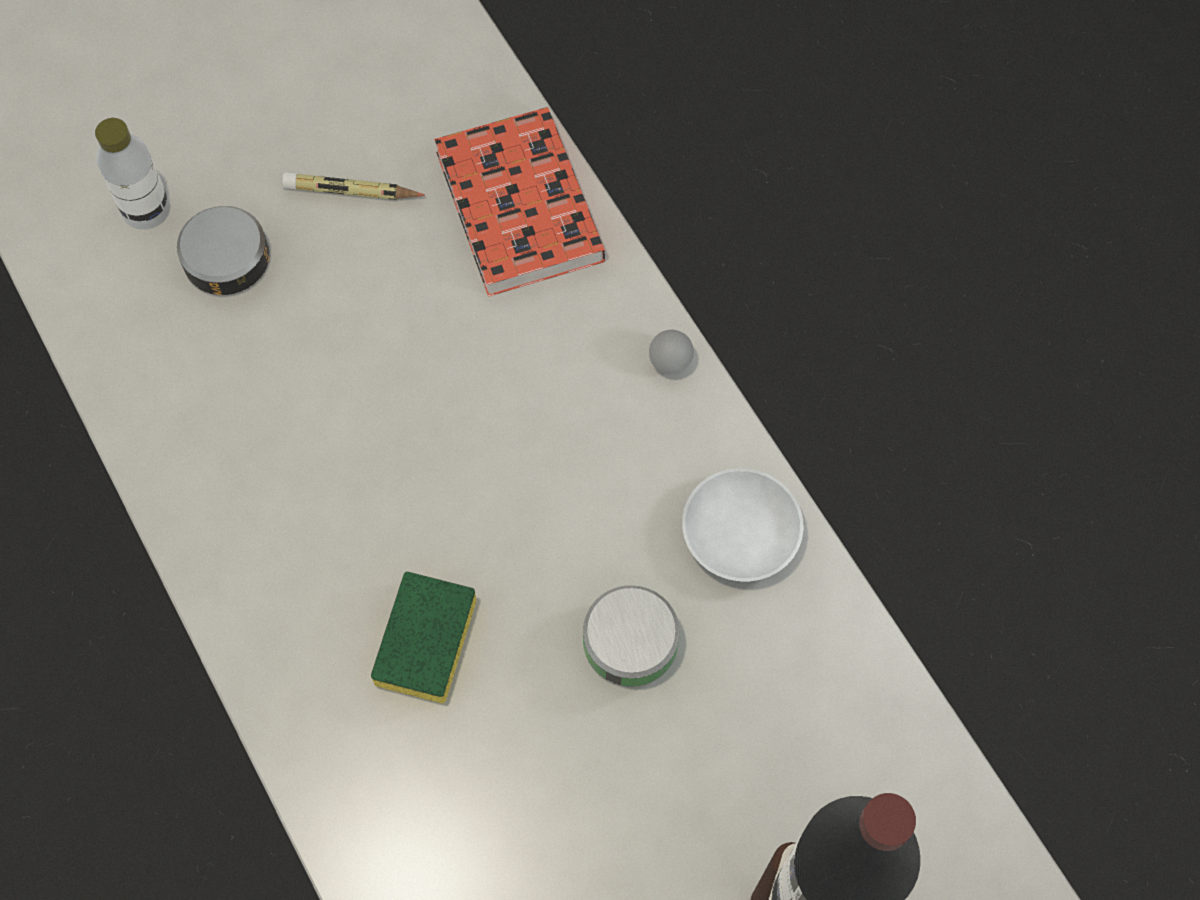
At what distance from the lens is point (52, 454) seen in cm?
231.5

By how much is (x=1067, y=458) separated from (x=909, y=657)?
88.9 centimetres

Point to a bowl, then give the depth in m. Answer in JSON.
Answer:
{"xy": [742, 524], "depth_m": 1.573}

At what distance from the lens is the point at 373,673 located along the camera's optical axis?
58.63 inches

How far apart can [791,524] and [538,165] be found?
0.445 m

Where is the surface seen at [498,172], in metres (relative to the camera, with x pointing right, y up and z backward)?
(-0.101, 0.275, -1.699)

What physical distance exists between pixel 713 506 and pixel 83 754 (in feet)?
3.292

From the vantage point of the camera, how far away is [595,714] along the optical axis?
1.505 metres

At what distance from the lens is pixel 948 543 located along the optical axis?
2273 millimetres

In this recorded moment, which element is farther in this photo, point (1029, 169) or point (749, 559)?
point (1029, 169)

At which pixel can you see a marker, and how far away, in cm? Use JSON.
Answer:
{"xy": [346, 186], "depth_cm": 170.2}

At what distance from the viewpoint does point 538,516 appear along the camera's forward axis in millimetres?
1579

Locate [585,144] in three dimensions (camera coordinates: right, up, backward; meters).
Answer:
(-0.021, 0.449, -2.519)

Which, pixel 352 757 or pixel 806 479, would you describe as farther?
pixel 806 479

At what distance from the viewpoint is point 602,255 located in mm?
1676

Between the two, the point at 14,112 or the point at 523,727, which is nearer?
the point at 523,727

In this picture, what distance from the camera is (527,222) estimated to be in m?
1.676

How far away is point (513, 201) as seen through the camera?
1.685 m

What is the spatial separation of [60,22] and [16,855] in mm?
1005
